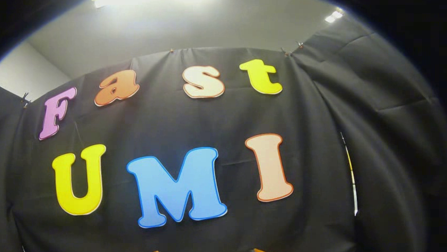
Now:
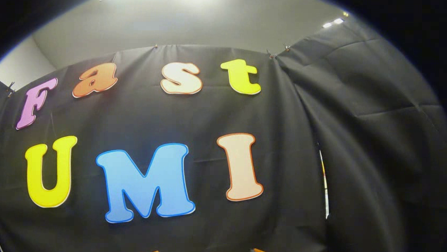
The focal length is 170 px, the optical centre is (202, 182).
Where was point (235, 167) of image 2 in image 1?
[265, 168]
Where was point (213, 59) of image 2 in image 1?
[231, 60]
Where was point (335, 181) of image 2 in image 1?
[361, 177]
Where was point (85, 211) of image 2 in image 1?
[117, 218]
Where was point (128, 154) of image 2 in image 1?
[159, 160]
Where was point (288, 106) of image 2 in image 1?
[310, 104]
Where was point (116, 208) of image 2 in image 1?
[149, 213]
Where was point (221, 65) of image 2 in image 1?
[240, 66]
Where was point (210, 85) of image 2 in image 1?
[232, 87]
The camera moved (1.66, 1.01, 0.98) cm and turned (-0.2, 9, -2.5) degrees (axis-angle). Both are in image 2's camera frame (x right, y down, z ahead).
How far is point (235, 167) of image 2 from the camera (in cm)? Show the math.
Match in image 1: (265, 168)
Lens distortion: small
Corrected for the turn = (265, 168) rotated by (0.2, -9, 2.5) degrees = (237, 170)
Parallax in y = 170 - 167 = 3 px, too small to triangulate
Depth by eye ≈ 64.3 cm
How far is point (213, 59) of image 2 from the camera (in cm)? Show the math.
Match in image 1: (231, 60)
Lens distortion: too large to triangulate
Depth by eye ≈ 66.1 cm
